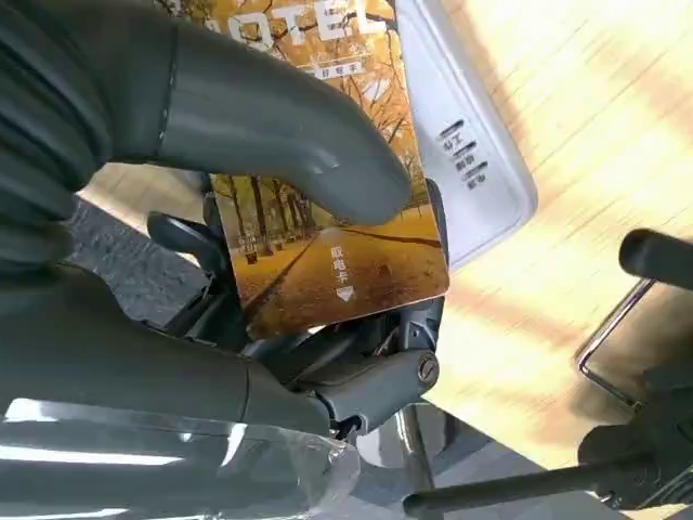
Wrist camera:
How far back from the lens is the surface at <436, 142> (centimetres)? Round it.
It's 15 centimetres away.
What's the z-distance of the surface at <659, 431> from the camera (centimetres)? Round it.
Roughly 22 centimetres.
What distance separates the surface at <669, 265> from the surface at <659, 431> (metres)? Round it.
It's about 0.17 metres.
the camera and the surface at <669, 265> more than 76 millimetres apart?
Yes.
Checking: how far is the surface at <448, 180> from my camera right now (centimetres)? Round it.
Roughly 16 centimetres.
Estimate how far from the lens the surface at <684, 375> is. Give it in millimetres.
I'd estimate 209 millimetres.
